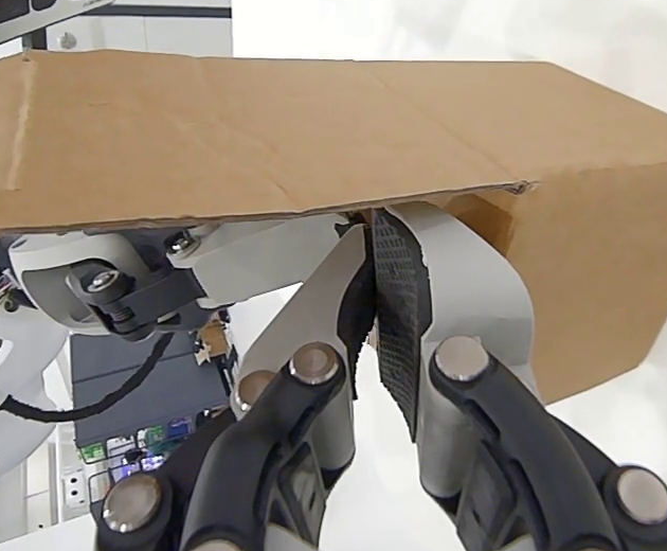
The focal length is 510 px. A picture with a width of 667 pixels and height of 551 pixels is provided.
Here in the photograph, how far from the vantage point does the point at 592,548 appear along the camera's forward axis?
59 millimetres

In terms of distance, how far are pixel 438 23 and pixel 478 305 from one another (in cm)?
18.8

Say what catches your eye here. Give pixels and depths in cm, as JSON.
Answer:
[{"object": "carton", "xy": [350, 143], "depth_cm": 10.1}]

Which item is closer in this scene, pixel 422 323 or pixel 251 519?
pixel 251 519

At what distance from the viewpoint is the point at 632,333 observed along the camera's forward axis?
14.5cm

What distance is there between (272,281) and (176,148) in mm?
72

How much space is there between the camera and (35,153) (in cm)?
8.9

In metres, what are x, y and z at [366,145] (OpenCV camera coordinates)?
(0.006, -0.026, 0.100)

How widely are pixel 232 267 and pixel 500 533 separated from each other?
107 millimetres

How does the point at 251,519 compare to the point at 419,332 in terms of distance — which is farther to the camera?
the point at 419,332

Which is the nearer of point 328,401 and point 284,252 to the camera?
point 328,401

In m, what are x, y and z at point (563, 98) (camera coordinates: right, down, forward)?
(0.064, -0.050, 0.133)

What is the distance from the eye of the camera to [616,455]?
18.0 cm

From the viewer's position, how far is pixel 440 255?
0.10 m

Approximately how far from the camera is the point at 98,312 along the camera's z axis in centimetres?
16.8

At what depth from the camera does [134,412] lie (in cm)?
455.5

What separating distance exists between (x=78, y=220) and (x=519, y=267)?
8.2cm

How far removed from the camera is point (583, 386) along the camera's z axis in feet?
0.50
